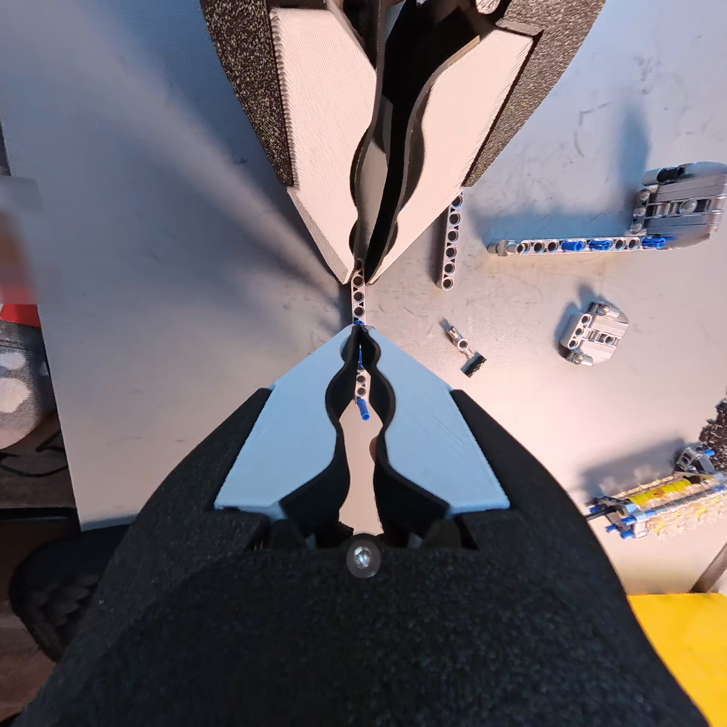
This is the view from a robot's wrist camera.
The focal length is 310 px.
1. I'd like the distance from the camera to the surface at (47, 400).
About 17.6 centimeters
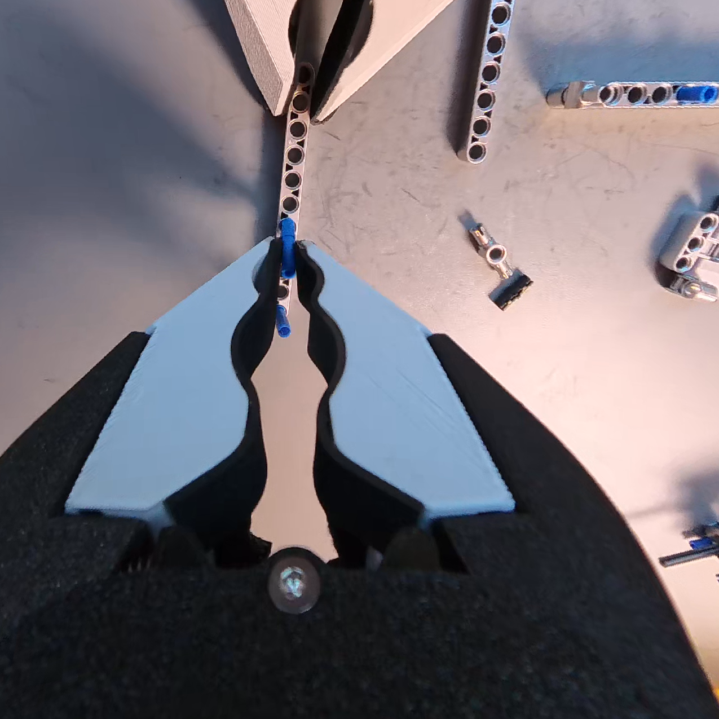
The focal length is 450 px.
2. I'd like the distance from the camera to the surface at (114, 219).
About 14.3 centimeters
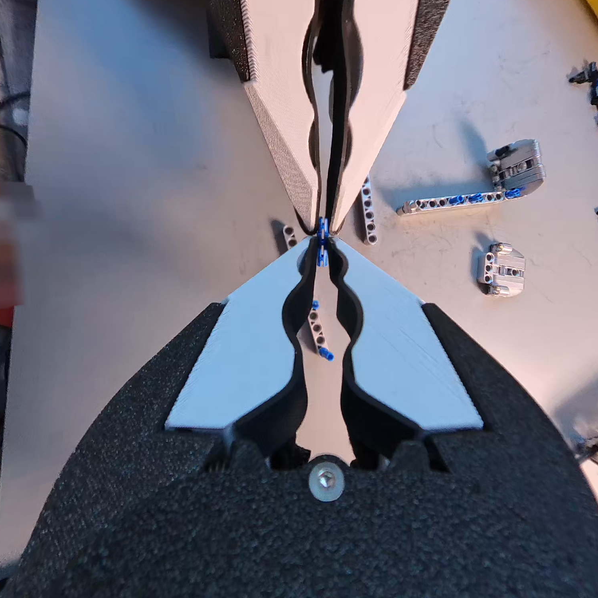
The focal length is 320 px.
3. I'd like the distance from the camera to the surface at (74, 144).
About 18.7 centimeters
